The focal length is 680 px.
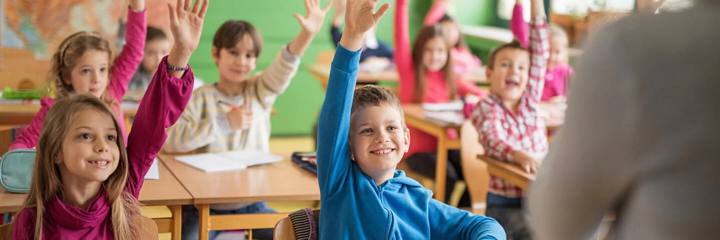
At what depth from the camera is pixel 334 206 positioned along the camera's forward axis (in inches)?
61.9

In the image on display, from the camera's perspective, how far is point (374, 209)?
5.07 ft

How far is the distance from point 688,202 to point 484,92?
3807mm

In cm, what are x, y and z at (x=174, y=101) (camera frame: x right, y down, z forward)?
(-46, -5, 168)

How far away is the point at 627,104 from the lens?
76 centimetres

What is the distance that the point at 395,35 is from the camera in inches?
163

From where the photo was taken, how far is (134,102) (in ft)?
11.6

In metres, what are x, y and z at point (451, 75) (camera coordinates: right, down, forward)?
(0.56, -0.28, 4.16)

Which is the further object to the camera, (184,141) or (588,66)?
(184,141)

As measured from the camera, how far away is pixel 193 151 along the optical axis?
2.59 m

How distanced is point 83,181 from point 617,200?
126 cm

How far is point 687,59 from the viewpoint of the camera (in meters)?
0.73

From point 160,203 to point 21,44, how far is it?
4.39m

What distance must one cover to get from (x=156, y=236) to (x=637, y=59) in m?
1.29

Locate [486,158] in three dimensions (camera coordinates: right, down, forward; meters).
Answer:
(0.49, 0.15, 2.62)

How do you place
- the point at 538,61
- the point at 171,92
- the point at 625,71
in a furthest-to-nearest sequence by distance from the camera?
1. the point at 538,61
2. the point at 171,92
3. the point at 625,71

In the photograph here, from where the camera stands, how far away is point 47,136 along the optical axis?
1596 mm

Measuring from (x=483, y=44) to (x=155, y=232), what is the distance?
502 centimetres

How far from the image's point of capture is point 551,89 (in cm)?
441

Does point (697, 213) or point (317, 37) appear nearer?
point (697, 213)

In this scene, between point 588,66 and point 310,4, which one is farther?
point 310,4

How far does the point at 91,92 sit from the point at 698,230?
2137 mm

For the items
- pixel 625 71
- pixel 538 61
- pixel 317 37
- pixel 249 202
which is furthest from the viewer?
pixel 317 37
